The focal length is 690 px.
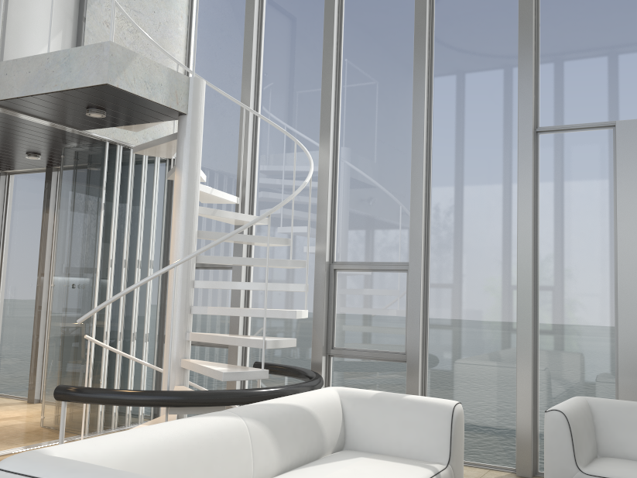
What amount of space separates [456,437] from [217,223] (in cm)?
369

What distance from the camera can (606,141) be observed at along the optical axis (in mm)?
5239

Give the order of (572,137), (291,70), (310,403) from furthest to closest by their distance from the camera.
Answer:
(291,70) > (572,137) > (310,403)

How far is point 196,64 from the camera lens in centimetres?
730

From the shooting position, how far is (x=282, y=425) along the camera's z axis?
12.2 feet

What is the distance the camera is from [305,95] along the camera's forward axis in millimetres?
6602

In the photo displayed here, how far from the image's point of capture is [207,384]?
6851 mm

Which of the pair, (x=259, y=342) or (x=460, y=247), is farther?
(x=460, y=247)

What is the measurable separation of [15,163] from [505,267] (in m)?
5.62

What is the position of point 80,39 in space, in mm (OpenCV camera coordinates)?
(-2105, -1763, 6094)

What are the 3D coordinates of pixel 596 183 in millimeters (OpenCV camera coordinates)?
(2148, -425, 5250)

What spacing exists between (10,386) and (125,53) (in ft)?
16.7

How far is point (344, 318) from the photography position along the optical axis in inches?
244

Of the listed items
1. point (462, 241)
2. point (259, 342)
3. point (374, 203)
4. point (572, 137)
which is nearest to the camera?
point (259, 342)

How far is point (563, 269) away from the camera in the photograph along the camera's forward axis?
17.4 ft

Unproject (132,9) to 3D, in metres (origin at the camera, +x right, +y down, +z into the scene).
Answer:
(-1.80, -2.22, 6.64)

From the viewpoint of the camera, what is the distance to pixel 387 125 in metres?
6.15

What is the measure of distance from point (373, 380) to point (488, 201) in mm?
1837

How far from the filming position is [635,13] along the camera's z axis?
522 centimetres

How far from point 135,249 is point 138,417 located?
1638 mm

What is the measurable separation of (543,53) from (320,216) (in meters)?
2.36

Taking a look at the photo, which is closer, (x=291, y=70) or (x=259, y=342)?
(x=259, y=342)
